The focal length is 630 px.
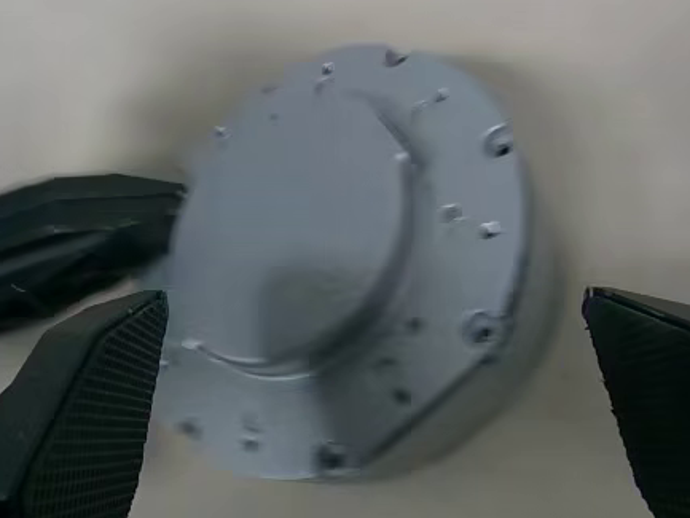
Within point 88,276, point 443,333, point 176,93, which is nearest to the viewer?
point 443,333

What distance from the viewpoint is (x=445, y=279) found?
11.2 cm

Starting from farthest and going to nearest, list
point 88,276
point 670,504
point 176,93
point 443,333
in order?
point 176,93
point 88,276
point 443,333
point 670,504

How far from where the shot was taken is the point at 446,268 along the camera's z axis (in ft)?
0.370

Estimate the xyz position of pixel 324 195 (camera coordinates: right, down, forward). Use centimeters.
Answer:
(-0.4, -1.3, 12.3)

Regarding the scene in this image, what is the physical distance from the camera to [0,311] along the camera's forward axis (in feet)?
0.474

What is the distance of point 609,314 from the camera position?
0.094 meters

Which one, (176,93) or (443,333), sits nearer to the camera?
(443,333)

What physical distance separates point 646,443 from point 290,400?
0.198ft

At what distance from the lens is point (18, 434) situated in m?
0.059

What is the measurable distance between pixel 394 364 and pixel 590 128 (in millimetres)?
71

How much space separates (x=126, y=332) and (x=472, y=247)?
0.198 ft

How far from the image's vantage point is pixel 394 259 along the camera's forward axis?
0.370 ft

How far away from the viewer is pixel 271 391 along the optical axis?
12.3 centimetres

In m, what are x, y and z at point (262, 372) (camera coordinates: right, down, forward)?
(-0.016, 0.022, 0.122)

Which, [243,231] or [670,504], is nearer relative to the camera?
[670,504]

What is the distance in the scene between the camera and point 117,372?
0.078 meters

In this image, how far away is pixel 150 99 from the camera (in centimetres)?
22.3

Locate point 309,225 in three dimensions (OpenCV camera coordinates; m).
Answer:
(-0.007, -0.007, 0.122)

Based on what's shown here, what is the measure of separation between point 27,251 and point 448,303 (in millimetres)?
95

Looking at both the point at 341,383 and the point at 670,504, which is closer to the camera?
the point at 670,504

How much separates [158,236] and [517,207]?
0.269 feet

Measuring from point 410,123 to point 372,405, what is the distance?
0.181ft
